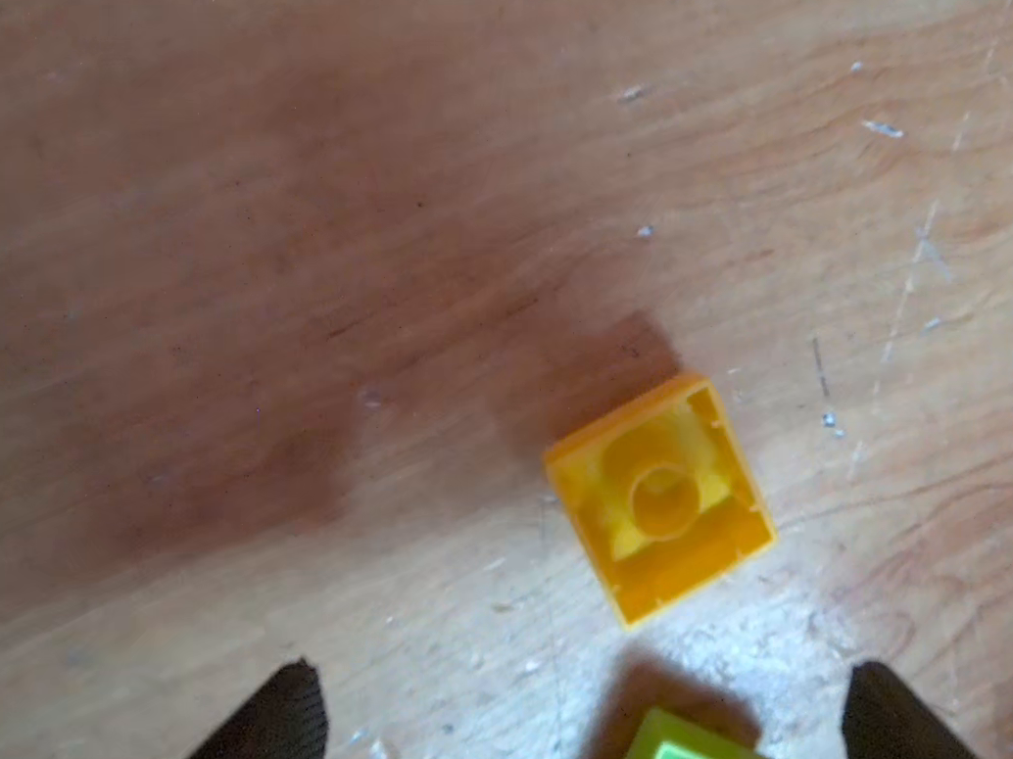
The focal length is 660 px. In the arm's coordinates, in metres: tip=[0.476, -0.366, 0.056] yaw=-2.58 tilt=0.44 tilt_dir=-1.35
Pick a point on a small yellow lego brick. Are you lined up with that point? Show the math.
Small yellow lego brick: at (651, 478)
Spot straight below the gripper: (553, 592)
Offset right in the image ~ 0.017 m
Offset up in the image ~ 0.023 m
Image right, in the arm's axes = (cos(yaw), sin(yaw)) = (cos(-2.58), sin(-2.58)) = (-0.846, -0.533)
Image up, in the arm's axes = (-sin(yaw), cos(yaw)) = (0.533, -0.846)
Move = offset right * image right + offset up * image up = 0.017 * (-0.846, -0.533) + 0.023 * (0.533, -0.846) = (-0.002, -0.029) m
Goal = tip + move = (0.476, -0.366) + (-0.002, -0.029) = (0.474, -0.395) m
Distance to move = sqrt((-0.002)**2 + (-0.029)**2) = 0.029 m
Lined up (within 0.02 m)? 0.029 >= 0.02, so no
